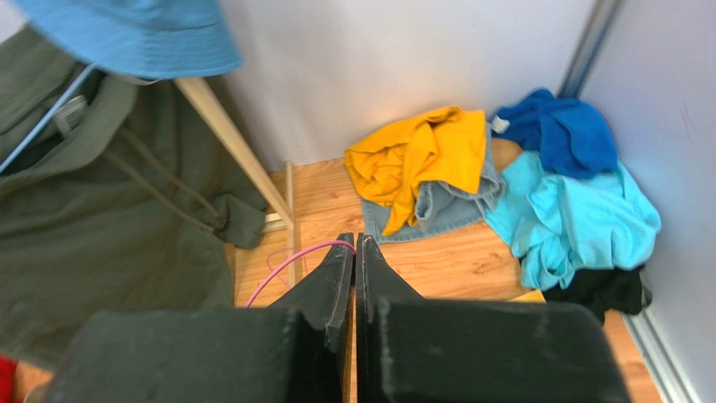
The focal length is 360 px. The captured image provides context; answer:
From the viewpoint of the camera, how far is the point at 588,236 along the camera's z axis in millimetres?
479

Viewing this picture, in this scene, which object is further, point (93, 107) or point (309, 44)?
point (309, 44)

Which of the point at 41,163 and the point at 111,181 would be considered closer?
the point at 41,163

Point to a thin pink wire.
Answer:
(283, 265)

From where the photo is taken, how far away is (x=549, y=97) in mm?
638

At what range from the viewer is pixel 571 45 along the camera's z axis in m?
0.566

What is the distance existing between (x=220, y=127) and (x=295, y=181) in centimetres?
31.4

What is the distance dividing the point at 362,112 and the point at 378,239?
22.7 cm

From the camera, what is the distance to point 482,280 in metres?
0.575

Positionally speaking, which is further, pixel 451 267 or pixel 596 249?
pixel 451 267

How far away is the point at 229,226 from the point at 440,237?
361 mm

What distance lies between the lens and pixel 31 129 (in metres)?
0.344

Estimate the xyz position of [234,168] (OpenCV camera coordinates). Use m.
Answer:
(-0.198, -0.053, 0.603)

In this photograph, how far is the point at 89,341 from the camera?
0.107 feet

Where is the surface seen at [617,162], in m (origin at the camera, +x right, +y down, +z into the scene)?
(0.402, -0.058, 0.545)

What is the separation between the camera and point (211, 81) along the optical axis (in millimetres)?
497

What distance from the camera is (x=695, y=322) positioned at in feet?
1.525

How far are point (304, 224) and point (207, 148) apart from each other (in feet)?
0.762
